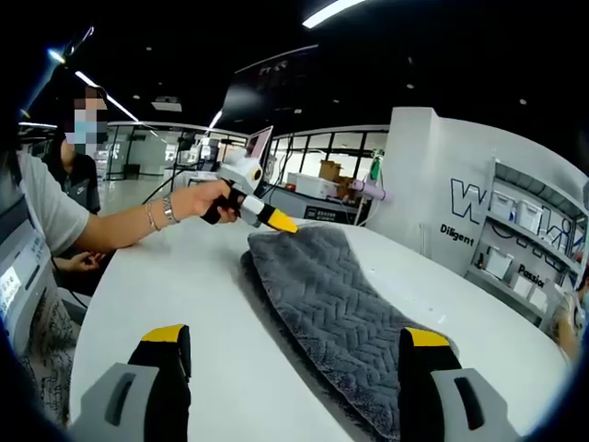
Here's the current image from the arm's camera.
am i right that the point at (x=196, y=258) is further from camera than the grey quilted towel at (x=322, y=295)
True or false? true
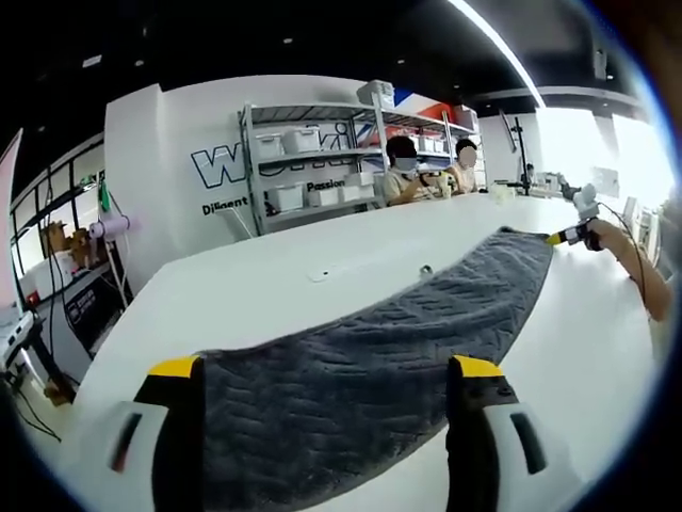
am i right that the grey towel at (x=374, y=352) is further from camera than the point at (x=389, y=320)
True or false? false
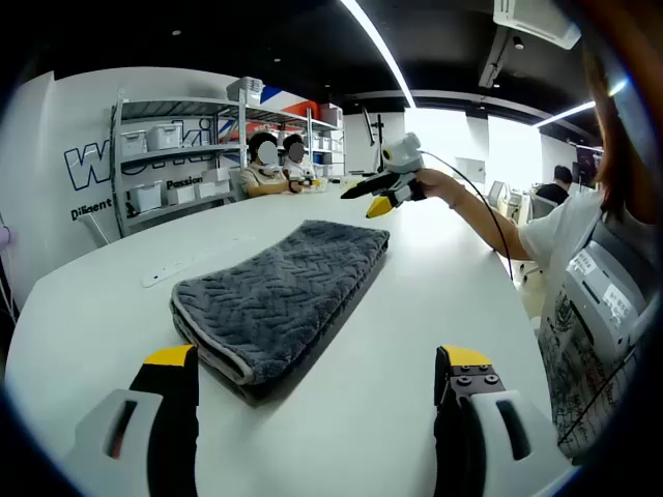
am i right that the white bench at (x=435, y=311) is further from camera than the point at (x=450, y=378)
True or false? true
